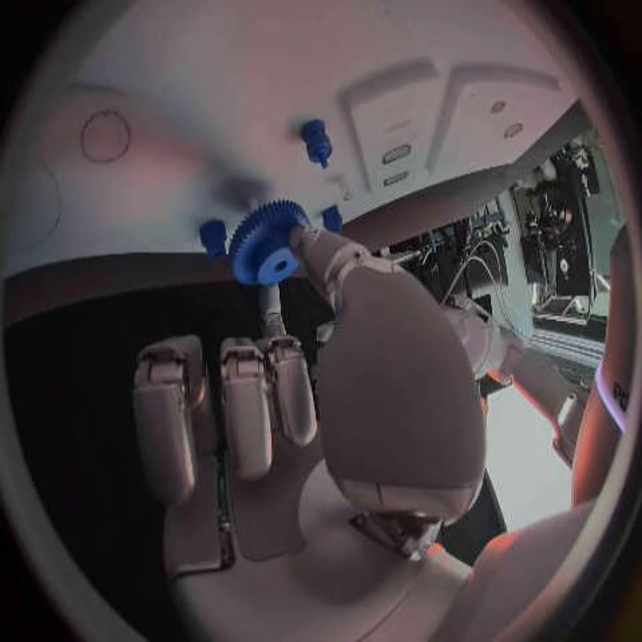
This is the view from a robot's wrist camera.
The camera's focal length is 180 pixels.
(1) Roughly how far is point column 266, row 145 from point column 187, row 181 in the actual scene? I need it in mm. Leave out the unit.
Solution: 50
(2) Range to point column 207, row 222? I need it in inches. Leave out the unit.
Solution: 5.0
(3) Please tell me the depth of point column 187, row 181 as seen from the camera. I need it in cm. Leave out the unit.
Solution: 8.0
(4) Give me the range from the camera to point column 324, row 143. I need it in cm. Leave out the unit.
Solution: 8.4
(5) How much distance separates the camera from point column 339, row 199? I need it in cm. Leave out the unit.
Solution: 18.1
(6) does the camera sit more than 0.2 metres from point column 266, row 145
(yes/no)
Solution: No.
